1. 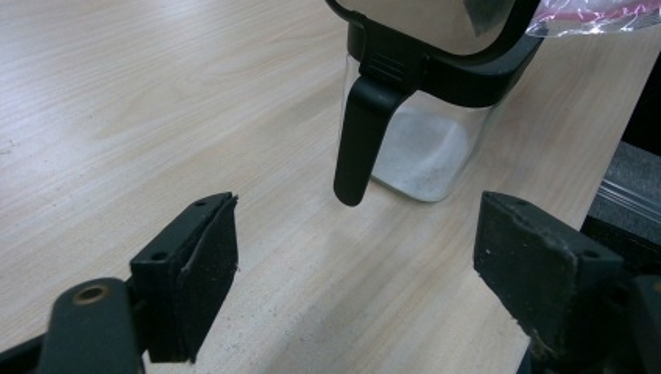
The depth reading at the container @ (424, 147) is 15.7cm.
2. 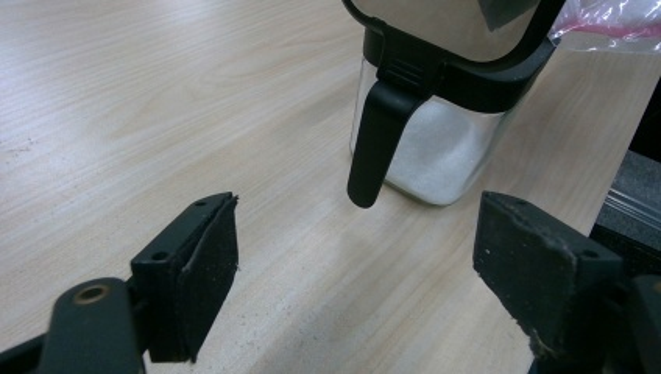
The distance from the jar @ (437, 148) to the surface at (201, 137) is 13.9cm.
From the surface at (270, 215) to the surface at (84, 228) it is 8.8cm.
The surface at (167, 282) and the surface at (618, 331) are 8.6cm apart.
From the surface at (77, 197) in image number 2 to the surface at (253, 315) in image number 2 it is 11.3cm.
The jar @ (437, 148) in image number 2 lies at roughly 15.8cm from the camera.
